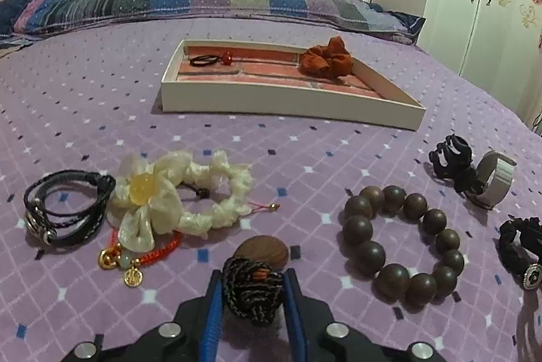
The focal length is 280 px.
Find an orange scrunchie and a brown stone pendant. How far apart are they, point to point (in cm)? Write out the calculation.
Orange scrunchie: at (326, 57), depth ≈ 43.4 cm
Brown stone pendant: at (262, 253), depth ≈ 13.3 cm
Offset in the image plane ≈ 30.2 cm
Depth offset = 43.4 - 13.3 = 30.1 cm
Total distance = √(offset in the image plane² + depth offset²) = √(30.2² + 30.1²) = 42.6 cm
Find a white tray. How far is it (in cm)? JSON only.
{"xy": [288, 109], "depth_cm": 29.5}
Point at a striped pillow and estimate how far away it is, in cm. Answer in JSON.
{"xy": [182, 2], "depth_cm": 89.5}
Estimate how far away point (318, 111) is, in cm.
30.0
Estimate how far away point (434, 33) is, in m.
1.075
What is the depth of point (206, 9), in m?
0.918
